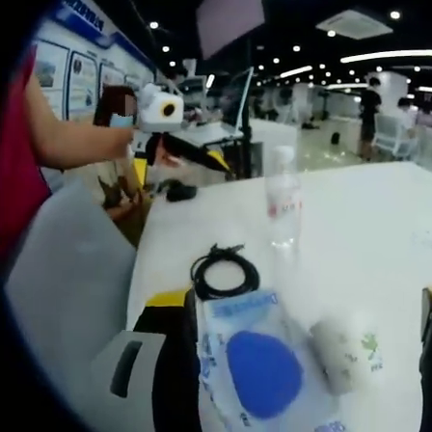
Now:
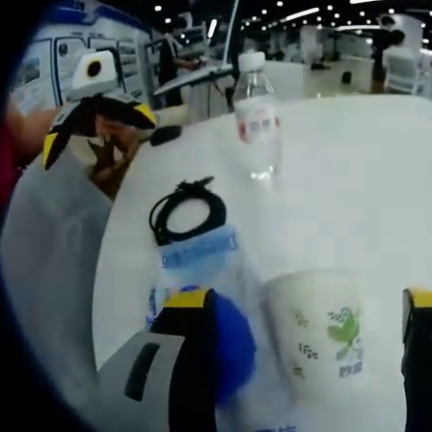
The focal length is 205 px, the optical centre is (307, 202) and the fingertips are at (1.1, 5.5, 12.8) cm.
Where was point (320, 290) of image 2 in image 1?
[354, 319]
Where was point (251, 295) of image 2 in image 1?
[295, 336]
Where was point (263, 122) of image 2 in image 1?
[291, 206]
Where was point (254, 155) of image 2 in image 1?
[280, 230]
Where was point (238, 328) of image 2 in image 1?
[288, 358]
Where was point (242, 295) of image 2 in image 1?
[288, 336]
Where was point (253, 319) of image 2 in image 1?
[298, 352]
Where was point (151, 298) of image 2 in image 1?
[205, 341]
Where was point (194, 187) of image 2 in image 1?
[227, 252]
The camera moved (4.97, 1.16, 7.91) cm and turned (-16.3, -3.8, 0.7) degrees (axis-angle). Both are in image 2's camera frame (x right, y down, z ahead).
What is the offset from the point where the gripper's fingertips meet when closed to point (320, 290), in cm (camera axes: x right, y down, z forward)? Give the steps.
In image 1: (354, 319)
Lens distortion: too large to triangulate
Depth by eye ≈ 11.0 cm
Right of the camera ≈ 0.8 cm
Down from the camera ≈ 5.0 cm
Offset = (right, down, depth) - fingertips = (0.8, 5.0, 11.0) - (1.1, 5.5, 12.8) = (-0.3, -0.5, -1.8) cm
Between the fingers? yes
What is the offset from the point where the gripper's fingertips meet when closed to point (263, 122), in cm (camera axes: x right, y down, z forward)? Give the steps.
In image 1: (291, 206)
Lens distortion: too large to triangulate
Depth by eye ≈ 23.5 cm
Right of the camera ≈ -5.3 cm
Down from the camera ≈ -9.8 cm
Offset = (right, down, depth) - fingertips = (-5.3, -9.8, 23.5) - (1.1, 5.5, 12.8) = (-6.4, -15.3, 10.7) cm
Between the fingers? no
